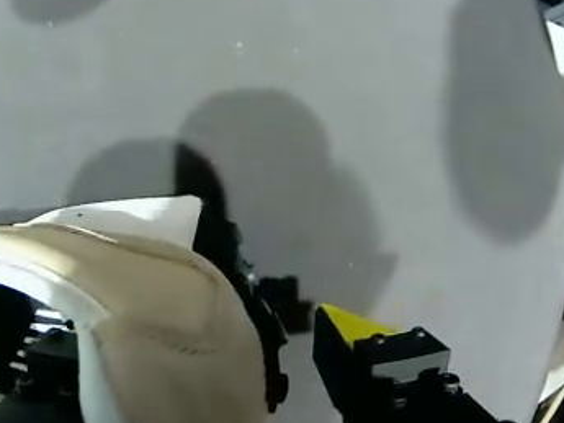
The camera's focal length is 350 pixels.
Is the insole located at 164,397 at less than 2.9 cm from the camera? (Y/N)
N
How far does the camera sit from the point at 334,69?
15.9 cm
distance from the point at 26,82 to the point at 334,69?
15.5 cm
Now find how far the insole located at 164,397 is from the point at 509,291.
22.4 cm
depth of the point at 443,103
17.3 cm
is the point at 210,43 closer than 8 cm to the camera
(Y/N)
N
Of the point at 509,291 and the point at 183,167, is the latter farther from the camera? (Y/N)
N
